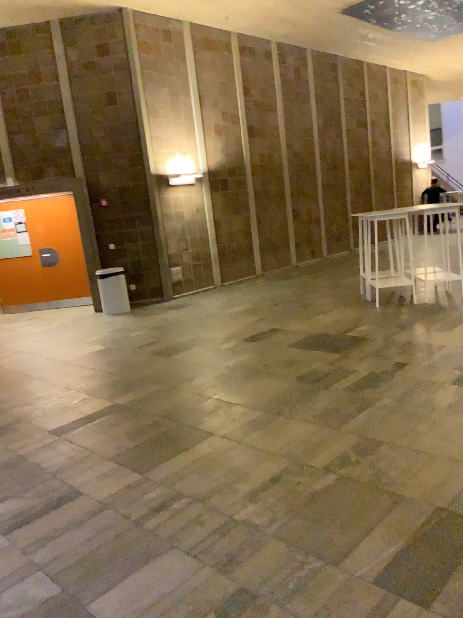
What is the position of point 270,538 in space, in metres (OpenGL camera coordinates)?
(0.17, -1.03, -2.25)

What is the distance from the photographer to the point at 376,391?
147 inches

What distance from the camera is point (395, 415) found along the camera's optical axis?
10.8 feet

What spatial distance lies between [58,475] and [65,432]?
25.7 inches

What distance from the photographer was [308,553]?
2.13 meters

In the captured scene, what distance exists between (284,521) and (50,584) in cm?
104

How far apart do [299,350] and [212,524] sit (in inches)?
106

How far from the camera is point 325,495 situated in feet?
8.25

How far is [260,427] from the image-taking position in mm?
3383

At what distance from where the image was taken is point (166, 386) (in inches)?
172

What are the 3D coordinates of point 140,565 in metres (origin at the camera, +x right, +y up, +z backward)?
(-0.39, -1.12, -2.18)

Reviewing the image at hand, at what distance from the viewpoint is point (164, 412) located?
150 inches

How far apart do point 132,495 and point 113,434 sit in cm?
85

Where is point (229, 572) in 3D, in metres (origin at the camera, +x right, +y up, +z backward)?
(-0.01, -1.09, -2.07)

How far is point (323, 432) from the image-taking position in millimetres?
3199

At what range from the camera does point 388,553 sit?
207 centimetres
